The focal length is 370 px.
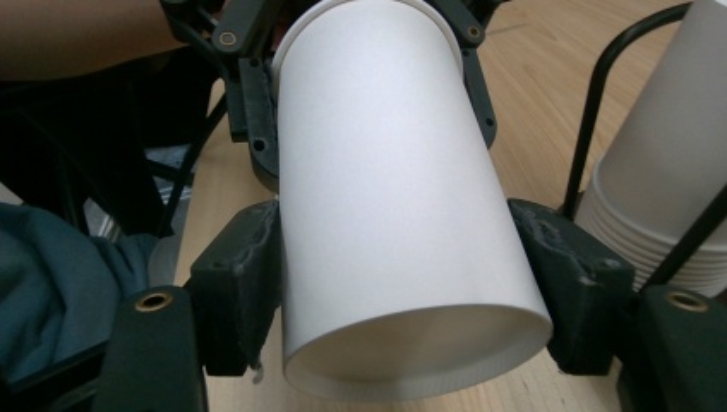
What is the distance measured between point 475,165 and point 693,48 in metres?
0.113

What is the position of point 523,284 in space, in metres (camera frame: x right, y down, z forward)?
(0.030, 0.015, 0.070)

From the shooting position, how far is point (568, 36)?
0.411 meters

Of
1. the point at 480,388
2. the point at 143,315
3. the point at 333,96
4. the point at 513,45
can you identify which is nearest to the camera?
the point at 143,315

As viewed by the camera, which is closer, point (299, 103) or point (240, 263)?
point (240, 263)

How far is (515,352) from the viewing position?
0.259 feet

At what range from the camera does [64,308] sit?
0.784 ft

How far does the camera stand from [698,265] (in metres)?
0.163

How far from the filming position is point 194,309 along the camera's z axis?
6.6cm

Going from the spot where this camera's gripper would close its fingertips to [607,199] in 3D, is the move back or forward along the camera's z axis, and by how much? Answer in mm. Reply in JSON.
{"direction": "forward", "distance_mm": 68}

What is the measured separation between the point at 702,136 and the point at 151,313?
0.589 feet

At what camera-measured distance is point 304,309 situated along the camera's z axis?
0.069m

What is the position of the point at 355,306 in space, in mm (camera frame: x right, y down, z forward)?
(-1, 17, 63)

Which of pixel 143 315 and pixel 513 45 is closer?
pixel 143 315

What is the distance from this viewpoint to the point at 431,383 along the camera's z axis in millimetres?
88

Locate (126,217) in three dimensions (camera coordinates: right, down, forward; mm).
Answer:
(-270, 13, 422)

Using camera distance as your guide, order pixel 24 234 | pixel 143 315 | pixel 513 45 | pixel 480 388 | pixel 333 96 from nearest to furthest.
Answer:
pixel 143 315 → pixel 333 96 → pixel 480 388 → pixel 24 234 → pixel 513 45

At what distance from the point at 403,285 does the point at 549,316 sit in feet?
0.100

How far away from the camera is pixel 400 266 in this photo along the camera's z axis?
0.209 feet

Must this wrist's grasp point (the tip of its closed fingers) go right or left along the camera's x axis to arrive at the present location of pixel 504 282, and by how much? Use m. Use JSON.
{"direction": "right", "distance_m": 0.017}

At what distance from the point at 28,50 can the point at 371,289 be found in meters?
0.329

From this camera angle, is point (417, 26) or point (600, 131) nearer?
point (417, 26)

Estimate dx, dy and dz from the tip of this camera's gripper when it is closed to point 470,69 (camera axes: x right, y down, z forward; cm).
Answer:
(3.6, -6.3, 4.3)

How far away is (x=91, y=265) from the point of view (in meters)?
0.273

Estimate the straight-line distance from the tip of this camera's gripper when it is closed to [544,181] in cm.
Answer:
20.9

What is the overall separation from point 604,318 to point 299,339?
0.181 feet

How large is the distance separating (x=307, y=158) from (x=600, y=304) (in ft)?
0.210
